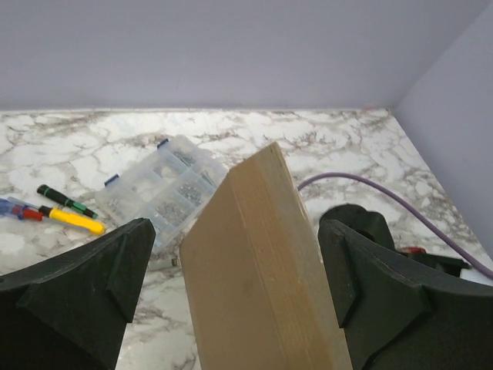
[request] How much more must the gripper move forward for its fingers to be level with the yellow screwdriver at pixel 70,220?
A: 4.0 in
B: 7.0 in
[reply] B
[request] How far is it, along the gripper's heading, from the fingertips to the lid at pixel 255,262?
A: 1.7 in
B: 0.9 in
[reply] A
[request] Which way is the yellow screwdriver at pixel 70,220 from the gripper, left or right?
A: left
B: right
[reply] A
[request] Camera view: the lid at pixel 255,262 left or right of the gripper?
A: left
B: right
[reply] B
